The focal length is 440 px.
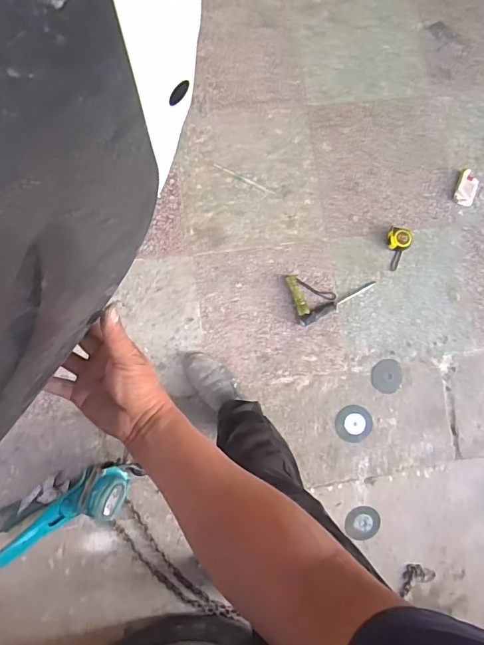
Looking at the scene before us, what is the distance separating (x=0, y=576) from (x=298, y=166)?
140.4 centimetres

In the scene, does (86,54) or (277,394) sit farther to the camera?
(277,394)

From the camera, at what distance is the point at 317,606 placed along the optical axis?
34.0 centimetres

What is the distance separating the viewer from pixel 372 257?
1.276 meters

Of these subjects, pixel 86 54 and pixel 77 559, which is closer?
pixel 86 54

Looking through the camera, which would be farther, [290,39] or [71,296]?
[290,39]

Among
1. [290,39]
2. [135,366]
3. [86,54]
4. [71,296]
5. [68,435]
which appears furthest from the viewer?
[290,39]

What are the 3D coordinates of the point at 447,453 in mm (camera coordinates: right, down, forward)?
(600, 383, 1273)

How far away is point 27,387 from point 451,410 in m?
1.220

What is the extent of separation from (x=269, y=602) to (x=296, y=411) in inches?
34.82

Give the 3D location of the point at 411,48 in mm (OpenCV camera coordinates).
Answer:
(531, -855, 1365)

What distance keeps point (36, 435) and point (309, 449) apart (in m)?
0.747

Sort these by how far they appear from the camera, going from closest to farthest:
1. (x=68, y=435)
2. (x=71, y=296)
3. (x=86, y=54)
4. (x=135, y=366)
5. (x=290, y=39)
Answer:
(x=86, y=54) → (x=71, y=296) → (x=135, y=366) → (x=68, y=435) → (x=290, y=39)

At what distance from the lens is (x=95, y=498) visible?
106.4cm

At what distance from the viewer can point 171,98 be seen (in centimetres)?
31.3

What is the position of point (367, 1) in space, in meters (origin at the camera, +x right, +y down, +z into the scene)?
(0.387, -0.986, 1.343)

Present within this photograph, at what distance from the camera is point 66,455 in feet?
3.874

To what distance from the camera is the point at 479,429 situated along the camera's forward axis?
128.6cm

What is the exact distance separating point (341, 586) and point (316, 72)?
53.87 inches

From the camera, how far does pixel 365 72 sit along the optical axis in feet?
4.370

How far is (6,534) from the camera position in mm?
1138

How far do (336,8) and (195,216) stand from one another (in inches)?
30.94

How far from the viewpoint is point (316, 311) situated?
124.2 cm
